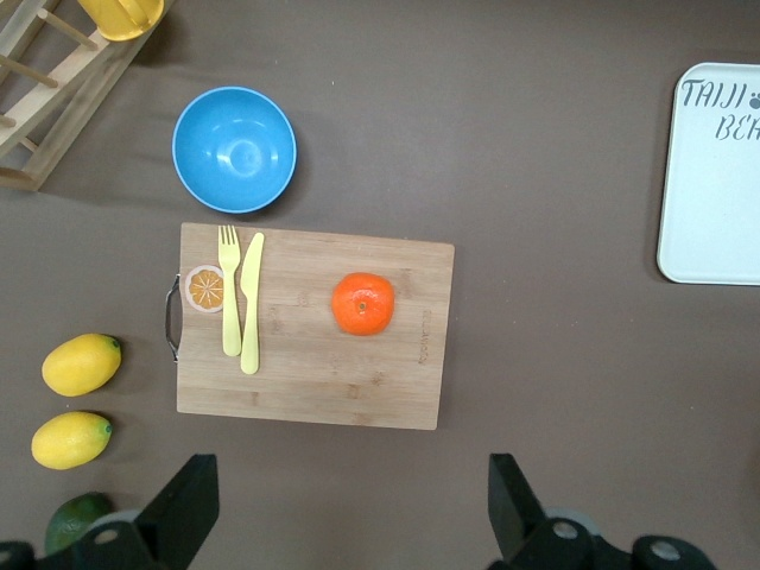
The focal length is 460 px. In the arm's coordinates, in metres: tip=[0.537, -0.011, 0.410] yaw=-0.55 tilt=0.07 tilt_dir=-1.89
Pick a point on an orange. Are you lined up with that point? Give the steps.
Orange: pixel (362, 297)
Spot straight below the gripper: (369, 297)
Error right in the picture: about -0.008 m
Error up in the picture: about 0.001 m
Picture right, in the arm's axes = (cos(yaw), sin(yaw)) = (cos(-0.55), sin(-0.55)) = (0.853, -0.523)
Picture up, in the arm's axes = (-sin(yaw), cos(yaw)) = (0.523, 0.853)
Move = error right * picture right + error up * picture up = -0.008 * (0.853, -0.523) + 0.001 * (0.523, 0.853) = (-0.006, 0.005) m
New position = tip + move = (0.537, -0.011) + (-0.006, 0.005) = (0.531, -0.006) m
Distance to move = sqrt((-0.006)^2 + 0.005^2) = 0.008 m
Lined up (within 0.02 m)? 0.008 < 0.02, so yes
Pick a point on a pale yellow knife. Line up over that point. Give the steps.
Pale yellow knife: pixel (252, 266)
Spot straight below the gripper: (369, 297)
Error right in the picture: about -0.141 m
Error up in the picture: about 0.032 m
Picture right, in the arm's axes = (cos(yaw), sin(yaw)) = (cos(-0.55), sin(-0.55)) = (0.853, -0.523)
Picture up, in the arm's axes = (-sin(yaw), cos(yaw)) = (0.523, 0.853)
Move = error right * picture right + error up * picture up = -0.141 * (0.853, -0.523) + 0.032 * (0.523, 0.853) = (-0.104, 0.101) m
New position = tip + move = (0.537, -0.011) + (-0.104, 0.101) = (0.433, 0.090) m
Distance to move = sqrt((-0.104)^2 + 0.101^2) = 0.145 m
Already lined up (within 0.02 m)? 0.145 >= 0.02, so no
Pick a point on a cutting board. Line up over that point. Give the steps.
Cutting board: pixel (323, 374)
Spot straight below the gripper: (369, 297)
Error right in the picture: about -0.061 m
Error up in the picture: about -0.104 m
Picture right, in the arm's axes = (cos(yaw), sin(yaw)) = (cos(-0.55), sin(-0.55)) = (0.853, -0.523)
Picture up, in the arm's axes = (-sin(yaw), cos(yaw)) = (0.523, 0.853)
Move = error right * picture right + error up * picture up = -0.061 * (0.853, -0.523) + (-0.104) * (0.523, 0.853) = (-0.106, -0.057) m
New position = tip + move = (0.537, -0.011) + (-0.106, -0.057) = (0.431, -0.068) m
Distance to move = sqrt((-0.106)^2 + (-0.057)^2) = 0.120 m
Already lined up (within 0.02 m)? 0.120 >= 0.02, so no
